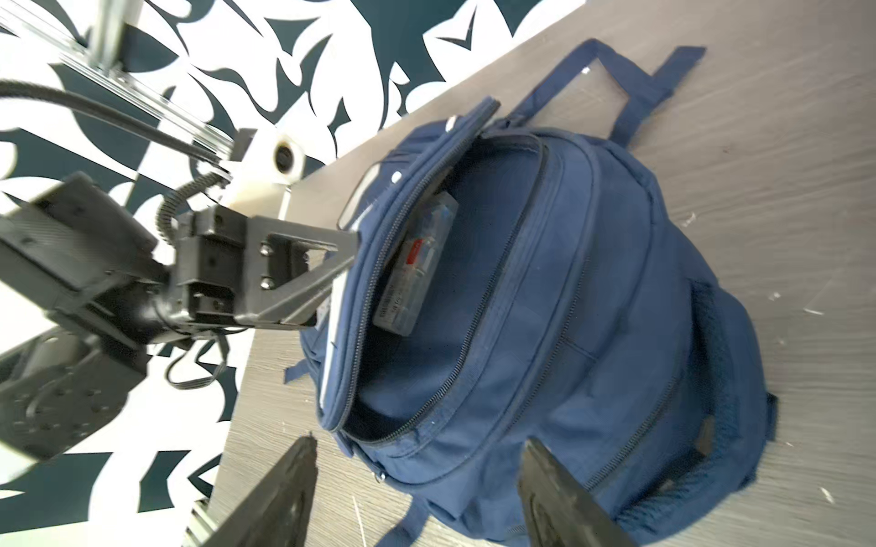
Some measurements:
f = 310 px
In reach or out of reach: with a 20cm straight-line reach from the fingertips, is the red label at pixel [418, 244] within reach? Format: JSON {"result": true}
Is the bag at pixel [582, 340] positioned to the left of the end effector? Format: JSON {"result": false}
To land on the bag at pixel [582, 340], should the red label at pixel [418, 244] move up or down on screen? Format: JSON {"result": "down"}
